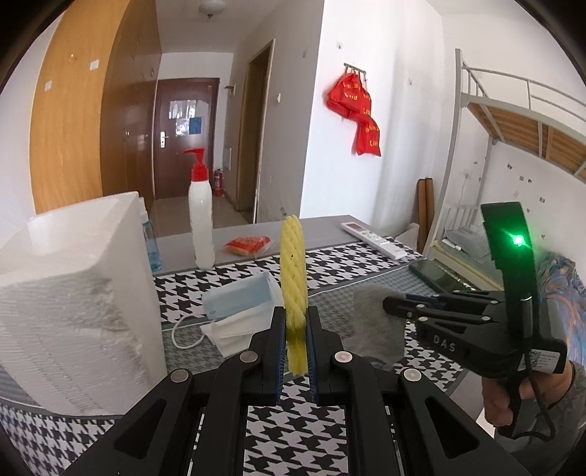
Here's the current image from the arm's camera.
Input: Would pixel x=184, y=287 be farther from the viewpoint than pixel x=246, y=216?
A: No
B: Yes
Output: A: No
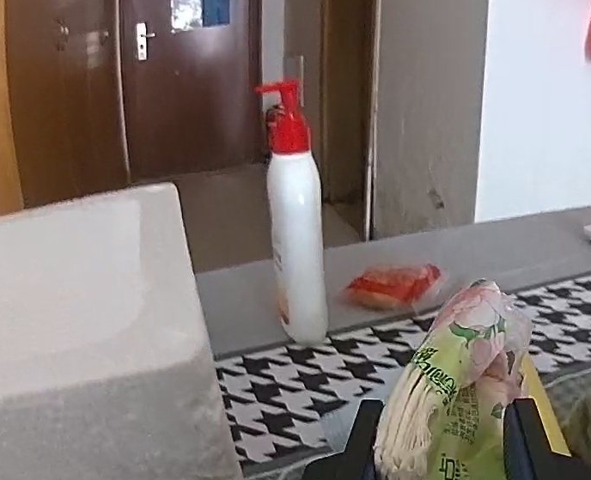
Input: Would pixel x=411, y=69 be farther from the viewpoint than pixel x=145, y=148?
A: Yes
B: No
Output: B: No
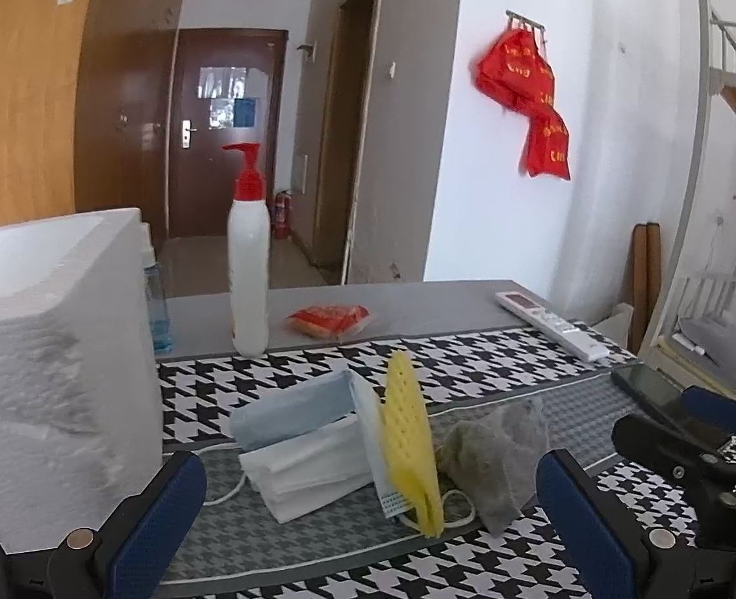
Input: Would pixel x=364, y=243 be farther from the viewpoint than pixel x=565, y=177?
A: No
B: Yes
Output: B: Yes
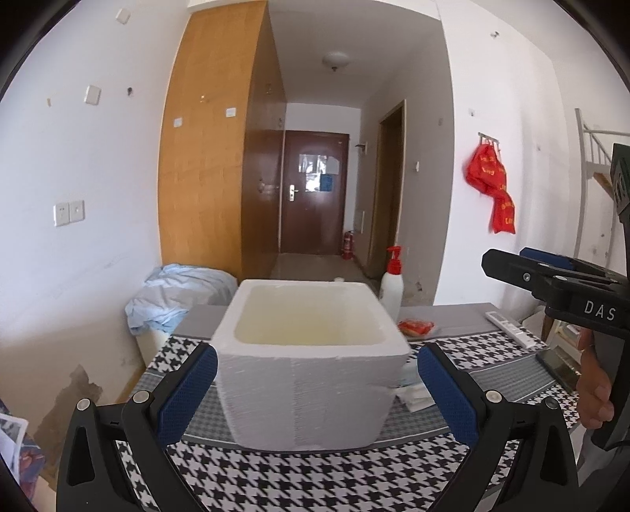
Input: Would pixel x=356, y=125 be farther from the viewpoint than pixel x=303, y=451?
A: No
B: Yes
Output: B: Yes
